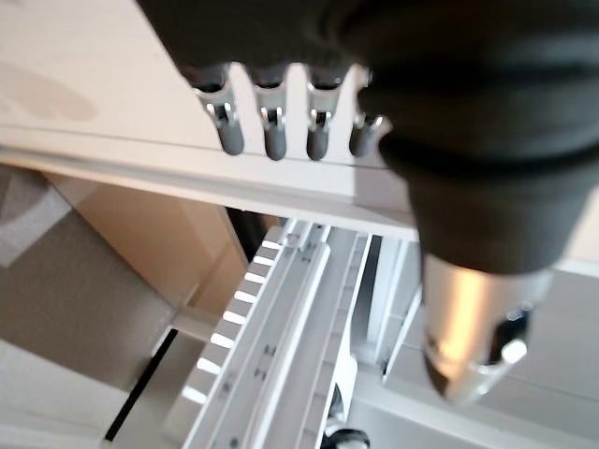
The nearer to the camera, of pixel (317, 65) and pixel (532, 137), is pixel (532, 137).
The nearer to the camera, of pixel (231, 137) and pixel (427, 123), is pixel (427, 123).
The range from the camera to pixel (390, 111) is six centimetres.
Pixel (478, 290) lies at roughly eight centimetres from the camera.
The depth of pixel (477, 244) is seven centimetres.
